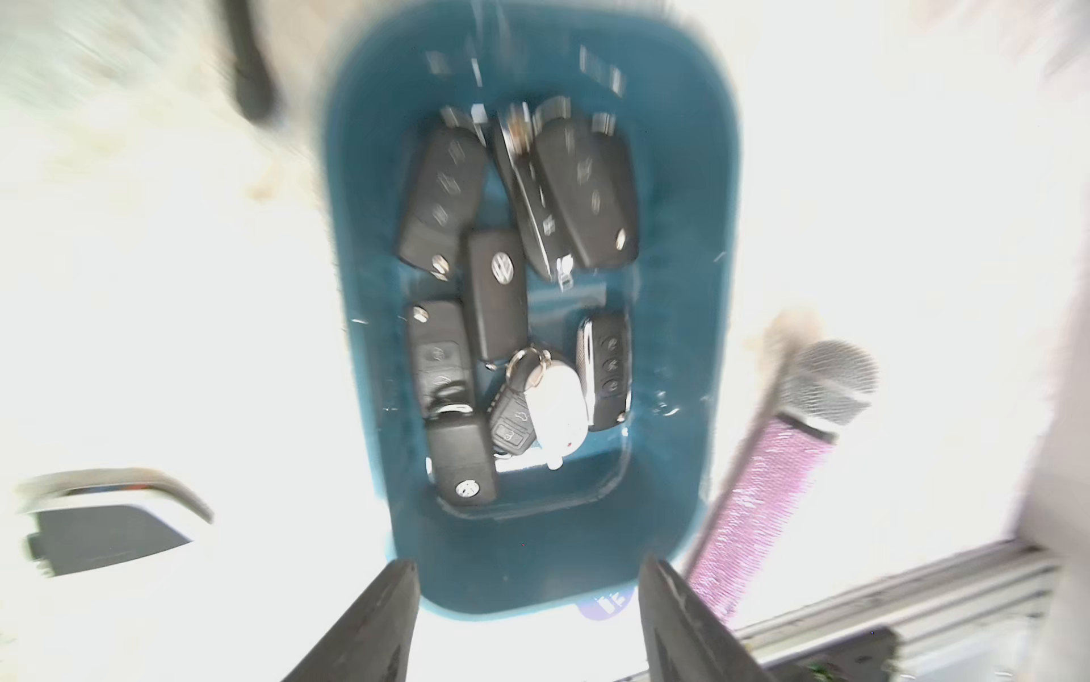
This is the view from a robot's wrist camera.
Input: How wide is the black car key at pixel (x=448, y=186), for grasping purposes? Use inches. Answer in JSON.
Output: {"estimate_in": 1.2}
Input: What depth does the camera see the black car key at pixel (x=448, y=186) at? Use inches. Answer in JSON.
Output: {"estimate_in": 7.0}
